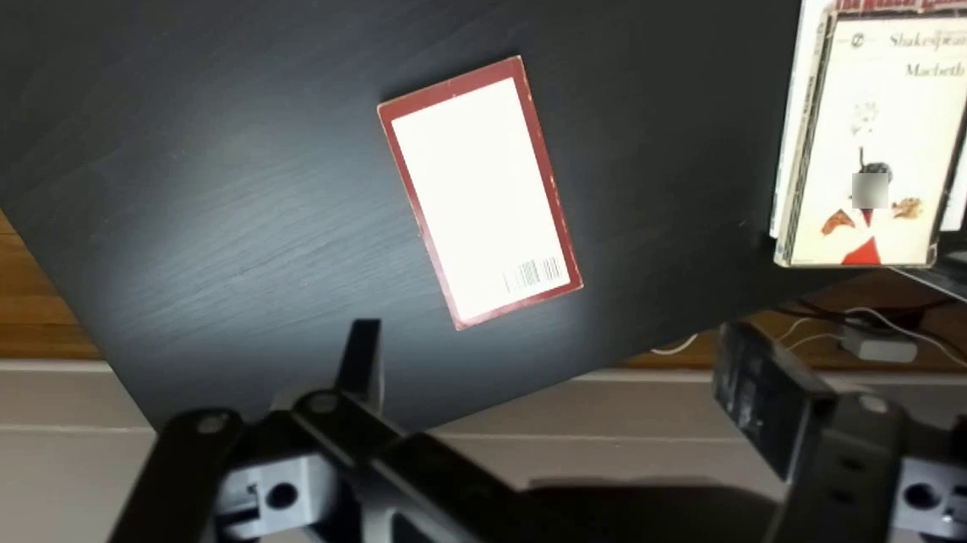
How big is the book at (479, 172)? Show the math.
True size ~ 19.0 cm
Edges: (447, 80), (527, 306)
Size in the image = sqrt((527 - 447)**2 + (306 - 80)**2) = 240 px
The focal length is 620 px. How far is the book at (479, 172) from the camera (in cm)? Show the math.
Depth = focal length * true size / size in the image = 620 * 19.0 / 240 = 49.1 cm
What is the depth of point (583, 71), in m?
0.443
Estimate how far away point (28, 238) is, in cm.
49.8
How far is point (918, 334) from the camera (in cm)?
93.1
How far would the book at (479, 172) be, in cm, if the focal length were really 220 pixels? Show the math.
Depth = focal length * true size / size in the image = 220 * 19.0 / 240 = 17.4 cm
